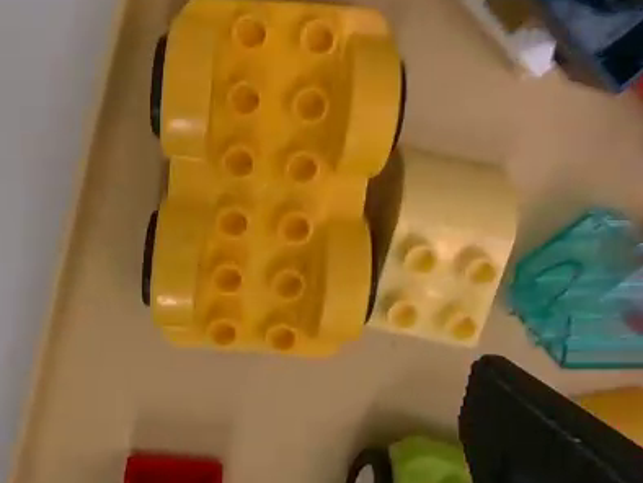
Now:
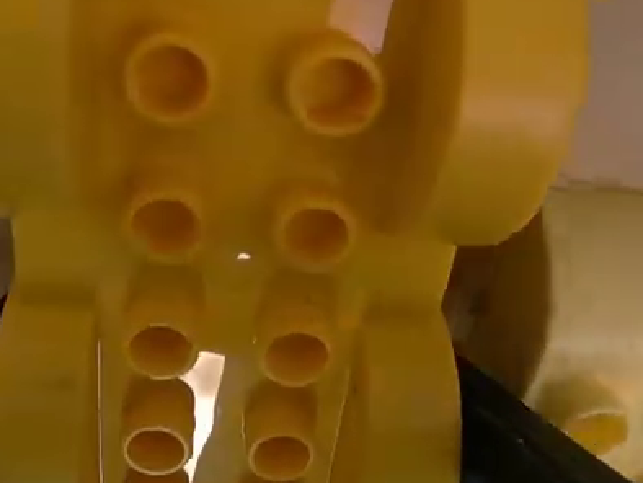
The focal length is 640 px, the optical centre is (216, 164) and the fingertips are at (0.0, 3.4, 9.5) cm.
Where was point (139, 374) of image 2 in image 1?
[223, 237]
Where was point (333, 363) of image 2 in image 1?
[312, 232]
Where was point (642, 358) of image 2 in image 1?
[440, 229]
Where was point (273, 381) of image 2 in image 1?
[284, 241]
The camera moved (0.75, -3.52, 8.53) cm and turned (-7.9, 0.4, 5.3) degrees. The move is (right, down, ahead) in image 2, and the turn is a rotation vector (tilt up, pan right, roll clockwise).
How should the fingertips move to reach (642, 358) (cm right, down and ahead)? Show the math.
In image 1: (440, 229)
Lens distortion: small
Without the rotation = (440, 229) rotated by (7.9, -0.4, -5.3) degrees = (435, 120)
Parallax in y = 120 - 358 = -238 px
Pixels from centre = 120 - 164 = -44 px
Depth = (focal length * move down - pixels from centre * move ahead) / parallax = (640 * (-3.52) - (-44) * 8.53) / (-238) = (-2252.8 - (-375.32)) / (-238) = -1877.48 / (-238) = 7.9 cm
Right of the camera = (x - centre x) * depth / focal length = (642 - 216) * 7.9 / 640 = 5.3 cm
Down from the camera = (y - centre y) * depth / focal length = (358 - 164) * 7.9 / 640 = 2.4 cm
From the fingertips = (right, down, depth) - fingertips = (5.3, 2.4, 7.9) - (0.0, 3.4, 9.5) = (5.3, -1.0, -1.6) cm
Would the fingertips close on that exact spot? no
